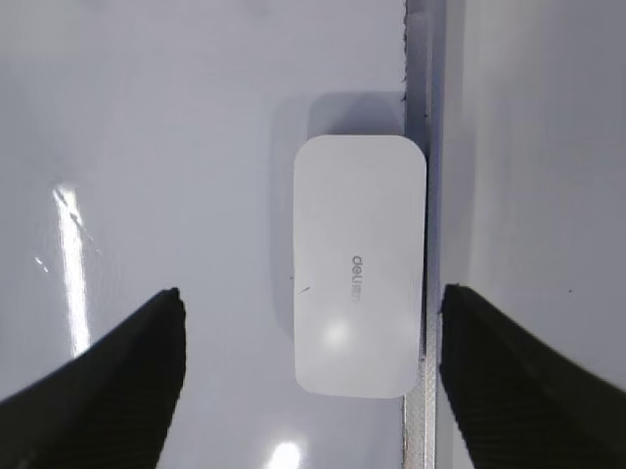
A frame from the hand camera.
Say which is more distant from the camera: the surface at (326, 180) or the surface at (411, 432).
the surface at (411, 432)
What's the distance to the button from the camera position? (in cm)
button not found
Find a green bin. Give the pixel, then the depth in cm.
not in this picture
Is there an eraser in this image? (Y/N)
Y
